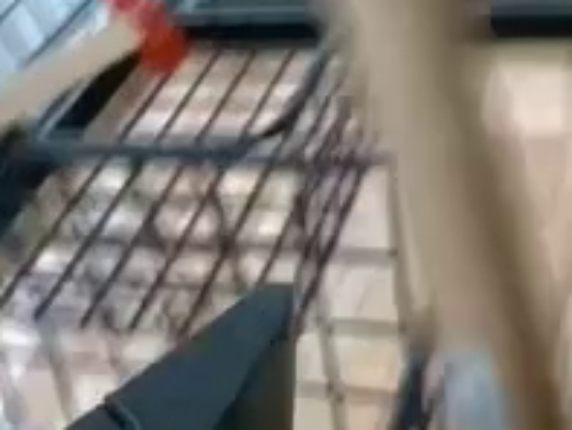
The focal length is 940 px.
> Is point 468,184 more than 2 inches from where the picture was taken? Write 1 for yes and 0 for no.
1
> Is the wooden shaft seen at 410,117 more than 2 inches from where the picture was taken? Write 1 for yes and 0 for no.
1
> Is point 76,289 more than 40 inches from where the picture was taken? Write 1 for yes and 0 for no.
0
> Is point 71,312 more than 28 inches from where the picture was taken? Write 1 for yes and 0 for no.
0
